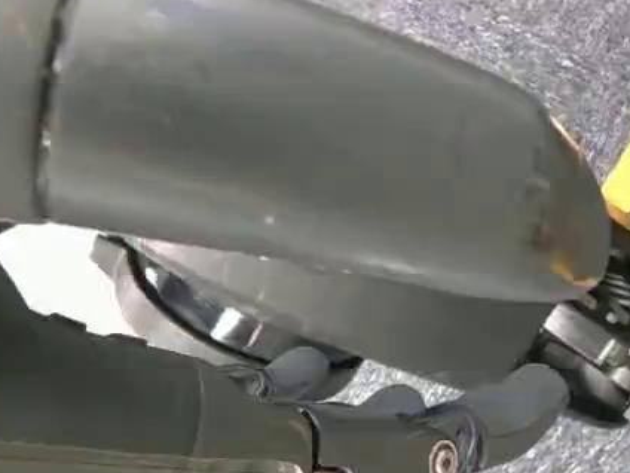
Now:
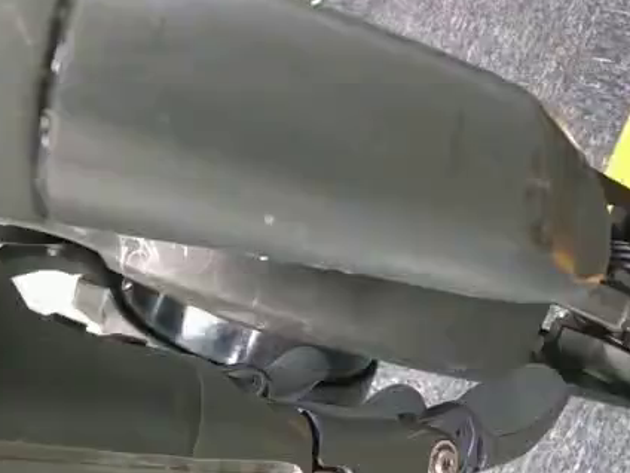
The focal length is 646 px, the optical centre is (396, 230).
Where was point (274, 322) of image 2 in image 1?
[276, 317]
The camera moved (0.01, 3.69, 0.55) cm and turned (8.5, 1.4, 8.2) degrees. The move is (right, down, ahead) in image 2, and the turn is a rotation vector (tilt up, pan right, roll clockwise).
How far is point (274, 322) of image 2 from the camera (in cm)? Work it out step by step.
Same point in image 1: (276, 317)
Lens distortion: small
With the camera's turn undone = (276, 317) rotated by (-8.5, -1.4, -8.2) degrees = (276, 436)
Parallax in y = 436 − 322 = 114 px
Pixels from centre = 436 − 230 = 206 px
Depth = (focal length × move down − pixels from centre × move ahead) / parallax = (646 × 3.69 − 206 × 0.55) / 114 = (2383.74 − 113.3) / 114 = 2270.44 / 114 = 19.9 cm
